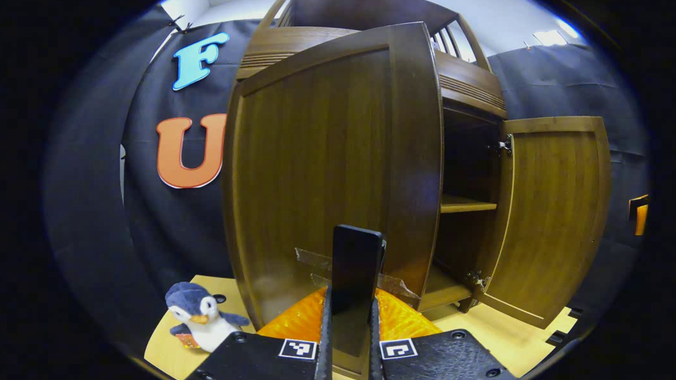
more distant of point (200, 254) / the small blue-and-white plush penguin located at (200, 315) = point (200, 254)
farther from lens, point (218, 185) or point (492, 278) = point (218, 185)
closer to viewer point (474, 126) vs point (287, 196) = point (287, 196)
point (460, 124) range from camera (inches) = 15
